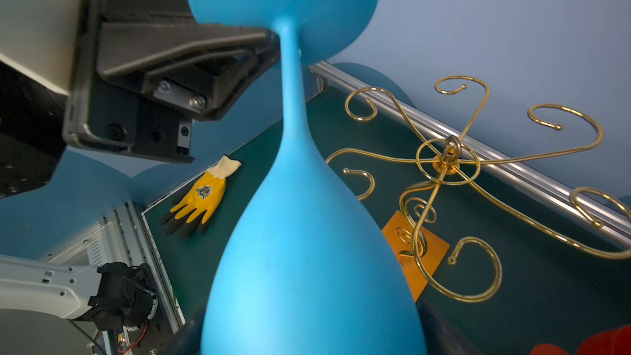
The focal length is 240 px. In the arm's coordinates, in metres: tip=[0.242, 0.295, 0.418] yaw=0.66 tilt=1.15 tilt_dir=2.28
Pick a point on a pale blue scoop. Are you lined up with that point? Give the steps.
Pale blue scoop: at (313, 339)
Going straight down, the gripper lands at: (310, 320)
Offset right in the image ≈ 0.004 m
Offset up in the image ≈ -0.011 m
Image right, in the arm's axes = (cos(yaw), sin(yaw)) = (cos(0.66), sin(0.66)) = (0.790, 0.613)
Image up, in the arm's axes = (-sin(yaw), cos(yaw)) = (-0.613, 0.790)
Move = offset right × image right + offset up × image up = 0.004 × (0.790, 0.613) + (-0.011) × (-0.613, 0.790) = (0.010, -0.006) m
New position = tip + move = (0.242, 0.295) + (0.010, -0.006) = (0.252, 0.289) m
Distance to move = √(0.010² + (-0.006)²) = 0.012 m
Lined up (within 0.02 m)? 0.012 < 0.02, so yes
